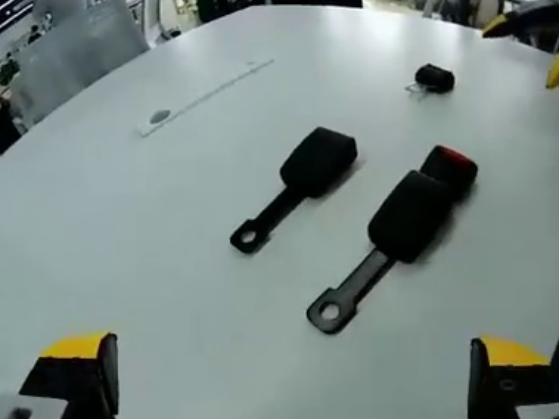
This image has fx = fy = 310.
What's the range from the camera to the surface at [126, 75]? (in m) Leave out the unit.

0.726

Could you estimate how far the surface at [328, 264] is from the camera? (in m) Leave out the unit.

0.253

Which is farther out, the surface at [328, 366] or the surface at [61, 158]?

surface at [61, 158]

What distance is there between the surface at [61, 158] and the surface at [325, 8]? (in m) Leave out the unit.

0.811

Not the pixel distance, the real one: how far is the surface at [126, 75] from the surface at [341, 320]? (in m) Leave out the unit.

0.820

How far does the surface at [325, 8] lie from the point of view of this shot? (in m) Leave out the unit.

0.788

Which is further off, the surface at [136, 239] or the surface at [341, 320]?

surface at [136, 239]

